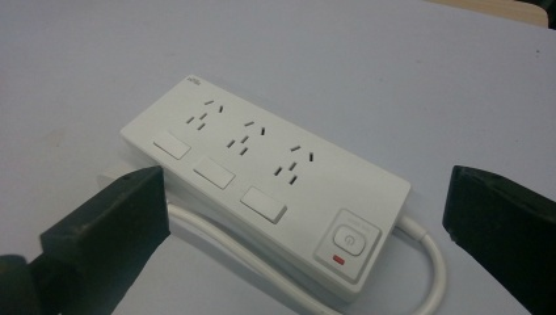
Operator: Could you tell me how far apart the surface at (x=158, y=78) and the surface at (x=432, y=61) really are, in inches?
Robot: 11.5
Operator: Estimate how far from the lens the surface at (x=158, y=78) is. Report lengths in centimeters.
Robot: 30.2
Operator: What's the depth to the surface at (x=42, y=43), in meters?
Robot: 0.345
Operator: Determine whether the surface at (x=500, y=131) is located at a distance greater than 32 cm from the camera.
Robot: Nope.
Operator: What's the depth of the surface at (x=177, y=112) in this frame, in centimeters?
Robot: 23.8
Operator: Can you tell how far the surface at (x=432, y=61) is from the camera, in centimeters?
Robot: 30.2
